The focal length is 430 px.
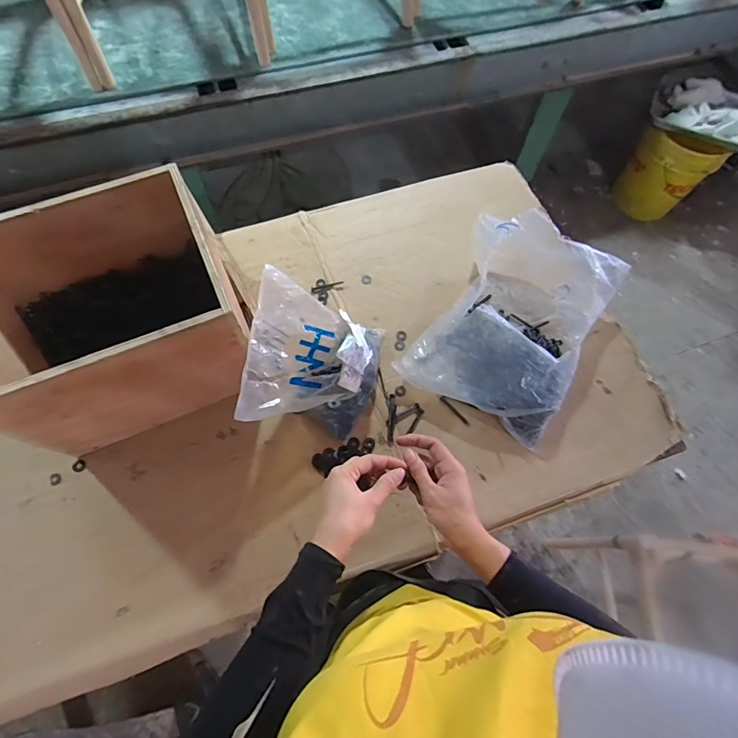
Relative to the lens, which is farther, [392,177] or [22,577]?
[392,177]

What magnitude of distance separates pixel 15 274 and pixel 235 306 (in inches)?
12.31

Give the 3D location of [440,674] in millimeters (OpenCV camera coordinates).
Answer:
(43, 185, 258)

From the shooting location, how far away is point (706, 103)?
1739mm

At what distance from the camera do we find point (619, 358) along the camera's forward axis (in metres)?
0.721

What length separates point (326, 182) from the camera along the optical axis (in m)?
2.008

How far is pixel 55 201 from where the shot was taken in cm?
57.1

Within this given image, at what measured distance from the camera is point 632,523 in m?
1.323

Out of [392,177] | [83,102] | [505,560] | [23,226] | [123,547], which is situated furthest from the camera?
[392,177]

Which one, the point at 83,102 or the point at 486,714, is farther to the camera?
the point at 83,102

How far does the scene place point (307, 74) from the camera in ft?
4.181

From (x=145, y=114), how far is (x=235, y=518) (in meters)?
1.119

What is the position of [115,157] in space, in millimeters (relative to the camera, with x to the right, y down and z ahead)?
(-744, -620, 1253)

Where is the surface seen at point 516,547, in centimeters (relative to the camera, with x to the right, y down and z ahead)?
(46.9, 56.8, 136.0)

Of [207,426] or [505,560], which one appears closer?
[505,560]

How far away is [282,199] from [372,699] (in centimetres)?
198.4

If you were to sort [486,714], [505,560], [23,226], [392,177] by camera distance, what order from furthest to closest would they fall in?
[392,177]
[23,226]
[505,560]
[486,714]

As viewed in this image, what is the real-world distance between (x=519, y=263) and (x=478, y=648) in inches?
25.12

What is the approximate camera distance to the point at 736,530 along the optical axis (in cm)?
127.4

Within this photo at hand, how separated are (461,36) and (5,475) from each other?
67.74 inches

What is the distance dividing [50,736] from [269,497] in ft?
3.493

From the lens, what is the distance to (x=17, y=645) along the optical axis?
582mm

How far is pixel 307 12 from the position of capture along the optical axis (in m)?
1.406
